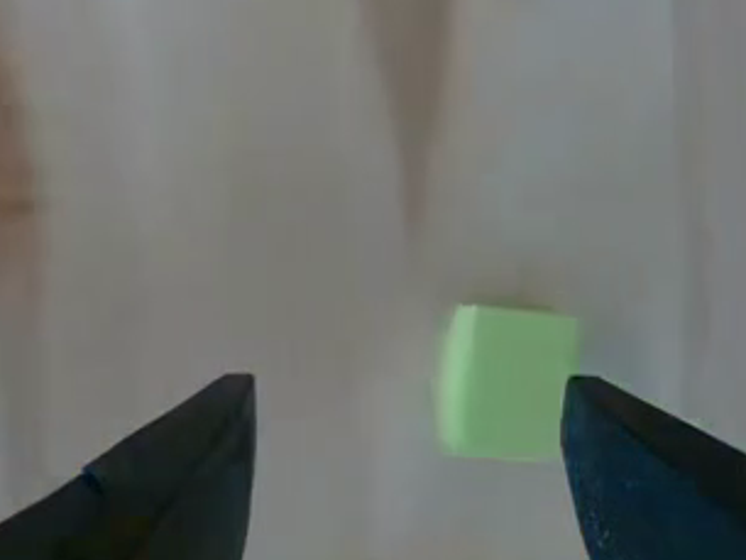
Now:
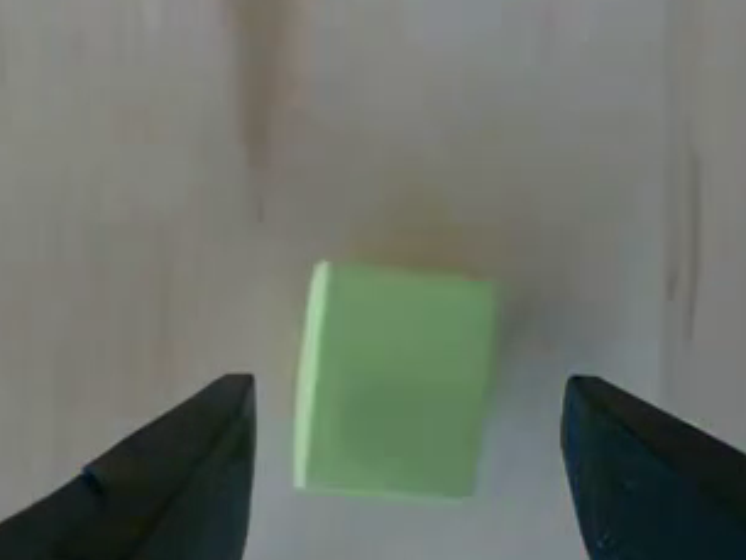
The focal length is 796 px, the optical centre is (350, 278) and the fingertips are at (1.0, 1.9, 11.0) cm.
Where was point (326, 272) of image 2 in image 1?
[473, 311]
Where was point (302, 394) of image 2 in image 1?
[452, 391]
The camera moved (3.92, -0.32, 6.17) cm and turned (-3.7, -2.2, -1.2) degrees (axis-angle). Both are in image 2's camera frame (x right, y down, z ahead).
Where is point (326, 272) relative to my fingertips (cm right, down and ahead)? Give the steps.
Match in image 1: (473, 311)
Lens distortion: small
Corrected for the turn = (473, 311) rotated by (3.7, 2.2, 1.2) degrees = (504, 263)
Shift in x = 504 - 326 = 178 px
Pixels from centre = 504 - 350 = 154 px
Depth = (focal length * move right - pixels from centre * move ahead) / shift = (796 * 3.92 - 154 * 6.17) / 178 = (3120.32 - 950.18) / 178 = 2170.14 / 178 = 12.2 cm
Right of the camera = (x - centre x) * depth / focal length = (326 - 350) * 12.2 / 796 = -0.4 cm
Down from the camera = (y - centre y) * depth / focal length = (272 - 278) * 12.2 / 796 = -0.1 cm
From the fingertips = (right, down, depth) - fingertips = (-0.4, -0.1, 12.2) - (1.0, 1.9, 11.0) = (-1.4, -2.0, 1.2) cm
Between the fingers? no
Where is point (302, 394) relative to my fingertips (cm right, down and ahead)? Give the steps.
Match in image 1: (452, 391)
Lens distortion: small
Corrected for the turn = (452, 391) rotated by (3.7, 2.2, 1.2) degrees = (481, 342)
Shift in x = 481 - 302 = 179 px
Pixels from centre = 481 - 350 = 131 px
Depth = (focal length * move right - pixels from centre * move ahead) / shift = (796 * 3.92 - 131 * 6.17) / 179 = (3120.32 - 808.27) / 179 = 2312.05 / 179 = 12.9 cm
Right of the camera = (x - centre x) * depth / focal length = (302 - 350) * 12.9 / 796 = -0.8 cm
Down from the camera = (y - centre y) * depth / focal length = (394 - 278) * 12.9 / 796 = 1.9 cm
From the fingertips = (right, down, depth) - fingertips = (-0.8, 1.9, 12.9) - (1.0, 1.9, 11.0) = (-1.8, 0.0, 1.9) cm
Between the fingers? no
